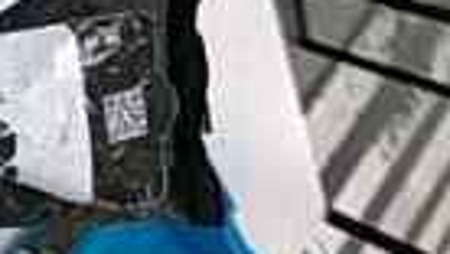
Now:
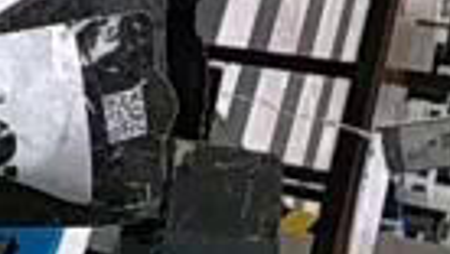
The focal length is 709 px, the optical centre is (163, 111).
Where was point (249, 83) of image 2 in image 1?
[350, 253]
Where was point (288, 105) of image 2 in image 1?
out of view
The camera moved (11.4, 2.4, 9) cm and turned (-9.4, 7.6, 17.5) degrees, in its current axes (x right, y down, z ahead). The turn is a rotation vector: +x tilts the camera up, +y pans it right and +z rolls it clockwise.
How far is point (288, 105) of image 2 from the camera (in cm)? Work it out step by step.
In image 1: out of view, so can't triangulate
Depth ≈ 440.3 cm
